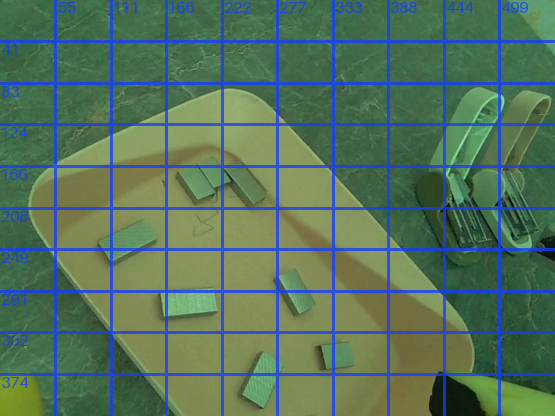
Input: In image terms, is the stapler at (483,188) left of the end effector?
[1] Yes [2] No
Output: 2
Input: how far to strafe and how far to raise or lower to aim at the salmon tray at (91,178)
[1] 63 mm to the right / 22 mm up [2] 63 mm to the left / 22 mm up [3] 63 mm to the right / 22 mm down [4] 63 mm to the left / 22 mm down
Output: 2
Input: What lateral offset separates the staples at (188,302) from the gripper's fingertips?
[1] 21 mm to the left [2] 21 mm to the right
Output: 1
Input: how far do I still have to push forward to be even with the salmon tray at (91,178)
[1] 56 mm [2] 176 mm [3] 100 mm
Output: 3
